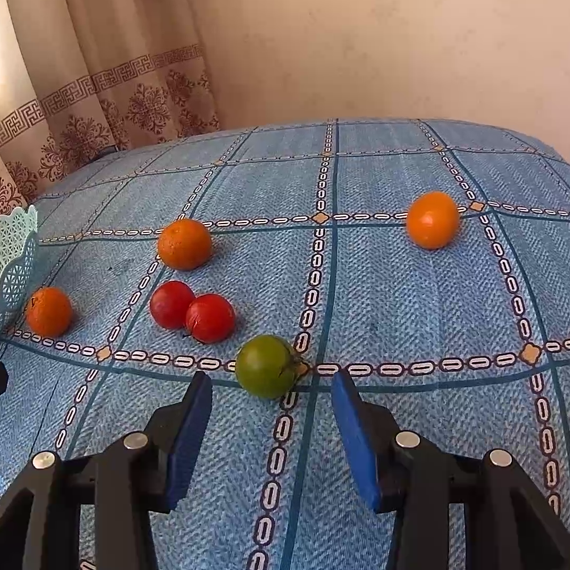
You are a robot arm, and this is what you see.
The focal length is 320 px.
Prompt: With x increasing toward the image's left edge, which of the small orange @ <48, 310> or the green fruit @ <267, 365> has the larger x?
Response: the small orange

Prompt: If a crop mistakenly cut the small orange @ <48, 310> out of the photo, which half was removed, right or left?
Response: left

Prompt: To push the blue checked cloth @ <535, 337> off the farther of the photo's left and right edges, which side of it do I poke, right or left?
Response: right

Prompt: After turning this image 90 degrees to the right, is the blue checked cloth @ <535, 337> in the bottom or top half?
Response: bottom

